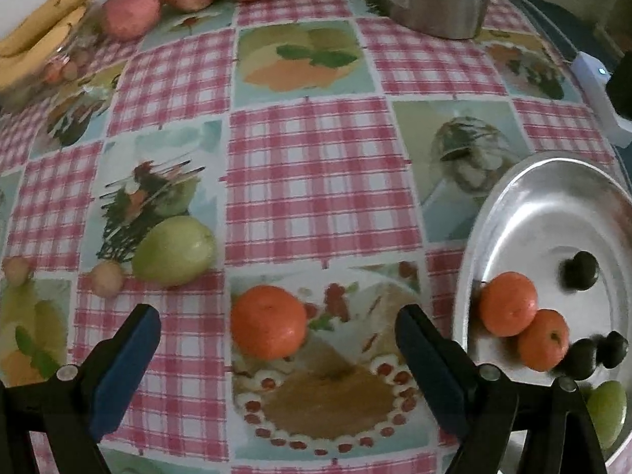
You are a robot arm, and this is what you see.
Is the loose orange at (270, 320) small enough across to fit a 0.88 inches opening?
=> No.
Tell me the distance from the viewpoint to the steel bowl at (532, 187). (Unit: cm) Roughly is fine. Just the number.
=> 15
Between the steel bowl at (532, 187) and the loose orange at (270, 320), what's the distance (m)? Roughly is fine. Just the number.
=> 0.18
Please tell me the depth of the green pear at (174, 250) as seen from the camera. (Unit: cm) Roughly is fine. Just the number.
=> 16
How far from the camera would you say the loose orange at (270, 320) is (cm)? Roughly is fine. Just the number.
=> 14
